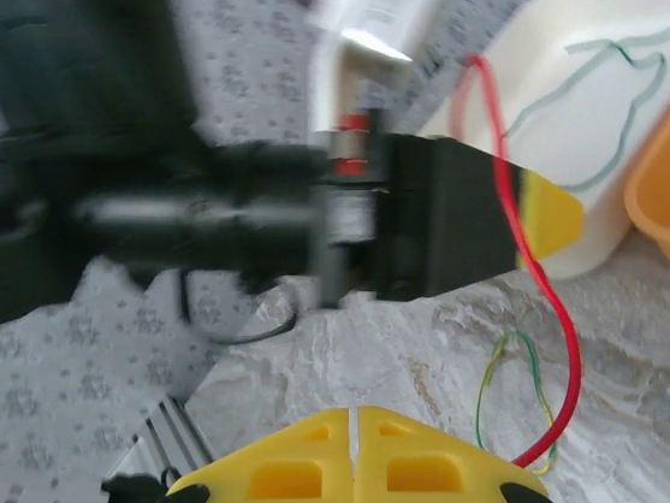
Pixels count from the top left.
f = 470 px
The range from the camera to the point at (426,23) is 17.0 cm.
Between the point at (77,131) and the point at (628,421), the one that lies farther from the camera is the point at (628,421).
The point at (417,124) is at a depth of 73.7 cm.
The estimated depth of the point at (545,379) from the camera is 36.4 cm.
